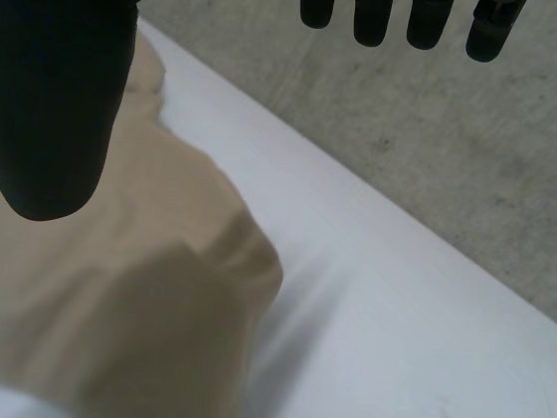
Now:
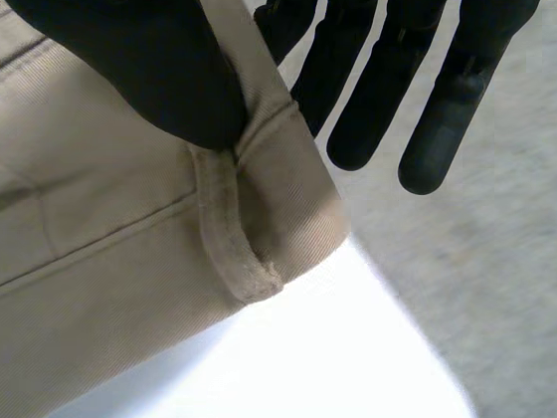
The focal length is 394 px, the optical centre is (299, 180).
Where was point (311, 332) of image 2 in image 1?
[411, 292]
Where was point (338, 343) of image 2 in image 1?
[438, 299]
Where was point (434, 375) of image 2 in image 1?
[532, 319]
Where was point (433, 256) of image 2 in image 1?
[490, 204]
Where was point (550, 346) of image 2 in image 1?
out of view
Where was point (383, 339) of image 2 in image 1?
[473, 293]
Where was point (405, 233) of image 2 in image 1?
[456, 190]
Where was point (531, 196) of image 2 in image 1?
out of view
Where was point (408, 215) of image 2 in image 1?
[454, 172]
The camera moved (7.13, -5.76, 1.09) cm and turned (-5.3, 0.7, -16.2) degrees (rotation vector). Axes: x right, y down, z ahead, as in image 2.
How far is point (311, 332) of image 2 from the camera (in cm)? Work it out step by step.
Match in image 1: (411, 292)
Lens distortion: small
With the camera's turn undone = (411, 292) rotated by (5.3, -0.7, 16.2) degrees = (374, 279)
Parallax in x = 374 - 311 = 63 px
Pixels from centre = 374 - 299 = 75 px
Depth = (focal length × move right - pixels from centre × move ahead) / parallax = (394 × 7.13 - 75 × 1.09) / 63 = (2809.22 - 81.75) / 63 = 2727.47 / 63 = 43.3 cm
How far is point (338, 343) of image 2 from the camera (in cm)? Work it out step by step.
Match in image 1: (438, 299)
Lens distortion: small
With the camera's turn undone = (438, 299) rotated by (5.3, -0.7, 16.2) degrees = (397, 292)
Parallax in x = 397 - 338 = 59 px
Pixels from centre = 397 - 299 = 98 px
Depth = (focal length × move right - pixels from centre × move ahead) / parallax = (394 × 7.13 - 98 × 1.09) / 59 = (2809.22 - 106.82) / 59 = 2702.4 / 59 = 45.8 cm
